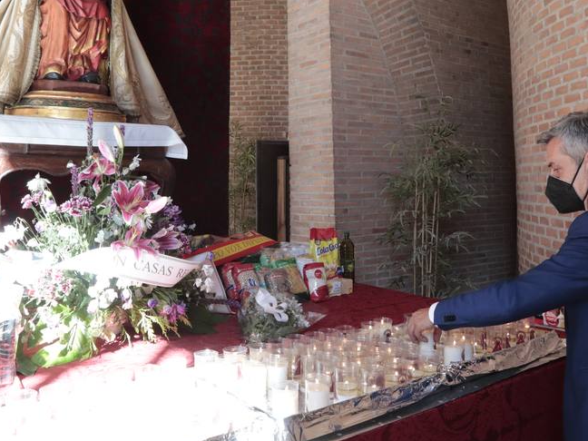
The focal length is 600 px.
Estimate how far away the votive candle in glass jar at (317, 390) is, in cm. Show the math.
Edges: (317, 373), (317, 410)
Physical span ~ 9.4 cm
Span in pixels = 410 - 373 = 37 px
Depth = focal length * physical span / span in pixels = 600 * 9.4 / 37 = 152.4 cm
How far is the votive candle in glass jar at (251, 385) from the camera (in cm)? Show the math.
Edges: (256, 360), (255, 404)
Physical span ~ 11.8 cm
Span in pixels = sqrt((256 - 255)**2 + (404 - 360)**2) = 44 px
Depth = focal length * physical span / span in pixels = 600 * 11.8 / 44 = 160.9 cm
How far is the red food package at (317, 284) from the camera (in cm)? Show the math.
Edges: (311, 262), (321, 301)
Physical span ~ 20.9 cm
Span in pixels = sqrt((321 - 311)**2 + (301 - 262)**2) = 40 px
Depth = focal length * physical span / span in pixels = 600 * 20.9 / 40 = 313.5 cm
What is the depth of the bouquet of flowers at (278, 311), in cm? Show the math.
Edges: (237, 315), (307, 315)
Physical span ~ 28.0 cm
Span in pixels = 307 - 237 = 70 px
Depth = focal length * physical span / span in pixels = 600 * 28.0 / 70 = 240.0 cm
